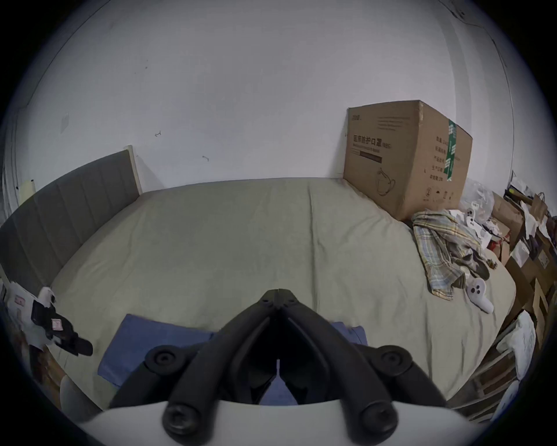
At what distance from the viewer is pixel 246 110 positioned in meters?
0.816

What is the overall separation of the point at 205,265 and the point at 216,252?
0.174 ft

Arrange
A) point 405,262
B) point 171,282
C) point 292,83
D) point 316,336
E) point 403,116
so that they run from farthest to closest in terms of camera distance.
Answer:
point 292,83
point 403,116
point 405,262
point 171,282
point 316,336

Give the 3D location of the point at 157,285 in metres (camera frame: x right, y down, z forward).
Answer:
(-0.285, 0.148, 0.305)

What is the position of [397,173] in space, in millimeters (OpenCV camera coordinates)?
(499, -207, 553)

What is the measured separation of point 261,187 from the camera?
87.8 centimetres

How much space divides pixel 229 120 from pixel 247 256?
84.6cm

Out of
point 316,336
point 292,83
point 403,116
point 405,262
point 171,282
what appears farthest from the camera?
point 292,83

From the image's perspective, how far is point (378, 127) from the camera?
0.611 metres

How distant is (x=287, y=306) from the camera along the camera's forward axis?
3.34 inches

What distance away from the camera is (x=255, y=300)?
0.978ft

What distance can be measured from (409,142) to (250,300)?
736mm

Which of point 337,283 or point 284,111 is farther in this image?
point 284,111

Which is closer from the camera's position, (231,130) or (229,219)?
(229,219)

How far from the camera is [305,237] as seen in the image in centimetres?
47.7

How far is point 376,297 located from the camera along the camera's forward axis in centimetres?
28.8

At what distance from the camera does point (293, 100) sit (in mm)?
808

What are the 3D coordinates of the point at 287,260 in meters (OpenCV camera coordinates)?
(0.021, 0.092, 0.395)

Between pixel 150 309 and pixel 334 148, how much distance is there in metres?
1.186

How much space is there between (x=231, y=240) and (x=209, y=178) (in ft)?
2.351

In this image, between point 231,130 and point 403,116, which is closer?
point 403,116

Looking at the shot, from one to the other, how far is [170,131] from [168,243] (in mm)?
825

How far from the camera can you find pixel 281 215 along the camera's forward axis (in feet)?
1.940
